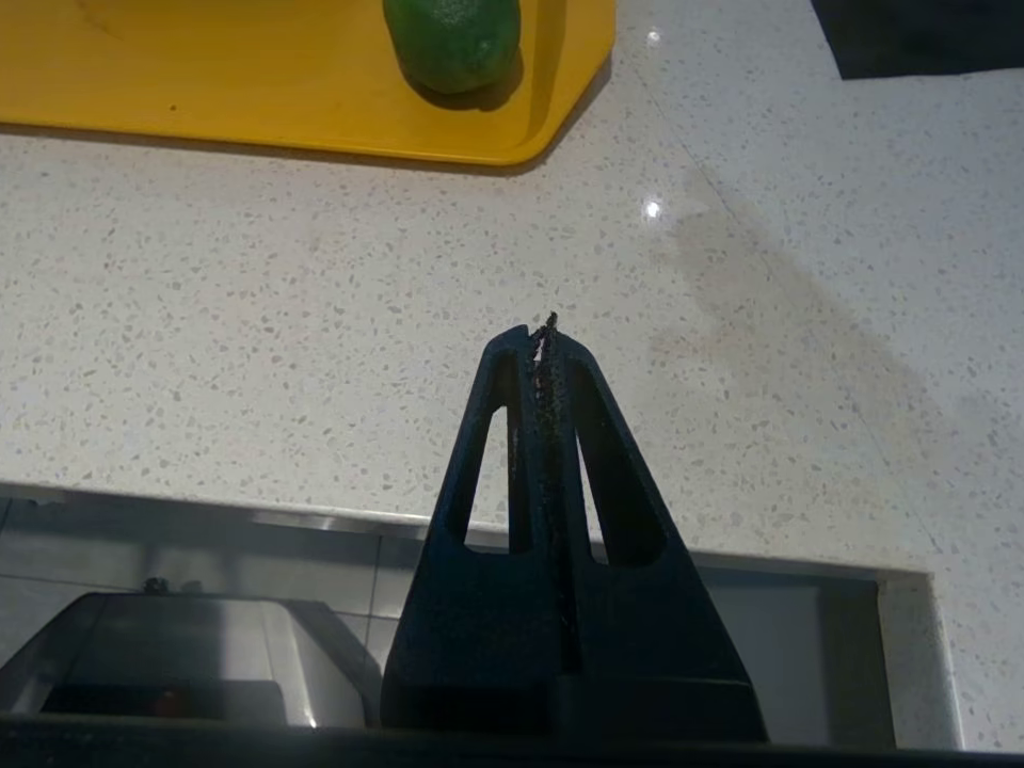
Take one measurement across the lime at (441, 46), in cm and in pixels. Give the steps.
Physical size ~ 5.8 cm
Opposite edges: (394, 46), (517, 46)
Size in the image = 517 - 394 = 123 px
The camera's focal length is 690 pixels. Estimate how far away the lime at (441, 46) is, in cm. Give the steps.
Depth = focal length * physical size / size in the image = 690 * 5.8 / 123 = 32.5 cm
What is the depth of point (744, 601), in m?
0.295
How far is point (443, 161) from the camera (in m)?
0.330
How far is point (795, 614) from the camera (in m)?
0.297
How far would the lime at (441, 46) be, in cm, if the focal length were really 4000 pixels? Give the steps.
Depth = focal length * physical size / size in the image = 4000 * 5.8 / 123 = 188.6 cm
